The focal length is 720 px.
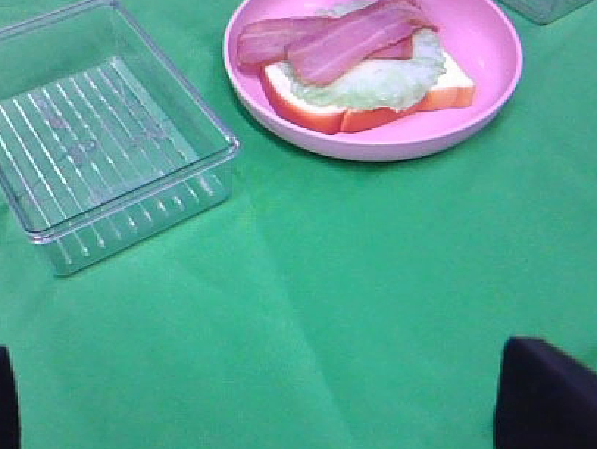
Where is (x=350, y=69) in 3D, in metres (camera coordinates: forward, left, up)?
(0.506, -0.036, 0.108)

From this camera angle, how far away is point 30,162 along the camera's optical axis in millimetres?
483

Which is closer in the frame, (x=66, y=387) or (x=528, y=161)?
(x=66, y=387)

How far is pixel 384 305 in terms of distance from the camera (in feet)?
1.380

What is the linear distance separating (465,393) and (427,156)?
169 mm

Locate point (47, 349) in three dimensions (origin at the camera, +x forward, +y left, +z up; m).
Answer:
(0.396, 0.138, -0.069)

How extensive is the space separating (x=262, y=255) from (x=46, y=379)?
14.1 cm

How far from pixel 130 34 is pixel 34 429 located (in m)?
0.282

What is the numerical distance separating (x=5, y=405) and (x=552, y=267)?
382 mm

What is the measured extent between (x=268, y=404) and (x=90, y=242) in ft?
0.465

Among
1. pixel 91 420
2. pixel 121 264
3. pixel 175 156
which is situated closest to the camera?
pixel 91 420

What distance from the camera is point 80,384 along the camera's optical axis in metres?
0.384

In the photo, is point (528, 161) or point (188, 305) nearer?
point (188, 305)

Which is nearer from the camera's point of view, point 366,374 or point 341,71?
point 366,374

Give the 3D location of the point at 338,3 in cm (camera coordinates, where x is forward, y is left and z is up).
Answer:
(58.1, -3.2, 17.7)

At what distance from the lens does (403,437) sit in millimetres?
373

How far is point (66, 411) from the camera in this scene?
14.76 inches

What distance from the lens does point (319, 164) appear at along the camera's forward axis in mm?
488

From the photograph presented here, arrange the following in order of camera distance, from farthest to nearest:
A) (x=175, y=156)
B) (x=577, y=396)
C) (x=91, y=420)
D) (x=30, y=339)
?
(x=175, y=156) → (x=30, y=339) → (x=91, y=420) → (x=577, y=396)

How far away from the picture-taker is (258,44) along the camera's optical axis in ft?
1.722

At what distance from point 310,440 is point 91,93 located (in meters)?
0.303

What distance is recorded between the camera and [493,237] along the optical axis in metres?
0.453

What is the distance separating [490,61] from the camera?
535 mm
